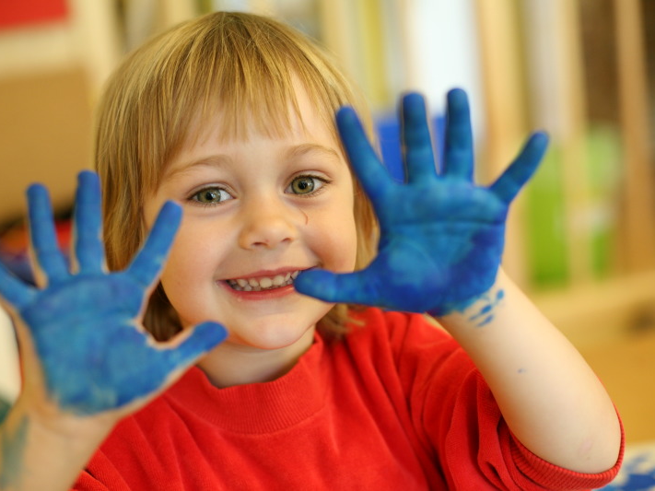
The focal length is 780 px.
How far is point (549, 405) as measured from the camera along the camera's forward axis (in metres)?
0.67

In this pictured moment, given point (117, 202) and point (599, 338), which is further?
point (599, 338)

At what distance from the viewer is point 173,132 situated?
0.76 metres

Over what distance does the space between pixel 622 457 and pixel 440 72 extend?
2.27 m

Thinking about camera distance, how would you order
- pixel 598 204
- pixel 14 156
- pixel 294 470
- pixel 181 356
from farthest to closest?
pixel 598 204 > pixel 14 156 > pixel 294 470 > pixel 181 356

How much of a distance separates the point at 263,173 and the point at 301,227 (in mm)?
65

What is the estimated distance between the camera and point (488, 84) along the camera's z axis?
2.29m

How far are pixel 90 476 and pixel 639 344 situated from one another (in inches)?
73.4

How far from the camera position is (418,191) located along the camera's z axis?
60cm

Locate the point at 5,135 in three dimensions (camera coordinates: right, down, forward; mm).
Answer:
(-881, -300, 2110)

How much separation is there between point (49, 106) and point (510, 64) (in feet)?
5.02

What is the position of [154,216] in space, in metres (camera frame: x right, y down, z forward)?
(-0.18, -0.03, 0.79)

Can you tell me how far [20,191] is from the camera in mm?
2126

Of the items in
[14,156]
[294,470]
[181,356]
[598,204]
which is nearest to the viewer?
[181,356]

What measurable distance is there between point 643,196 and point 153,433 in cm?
212

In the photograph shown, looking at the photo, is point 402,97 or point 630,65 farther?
point 630,65

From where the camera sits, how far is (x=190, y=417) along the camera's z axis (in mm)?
806

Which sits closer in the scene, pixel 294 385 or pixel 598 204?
pixel 294 385

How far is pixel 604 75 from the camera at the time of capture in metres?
3.00

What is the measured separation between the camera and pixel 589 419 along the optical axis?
69 centimetres

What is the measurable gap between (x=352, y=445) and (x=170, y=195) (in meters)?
0.32

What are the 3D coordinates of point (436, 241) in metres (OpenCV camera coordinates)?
(0.08, 0.00, 0.60)

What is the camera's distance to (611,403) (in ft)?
2.34
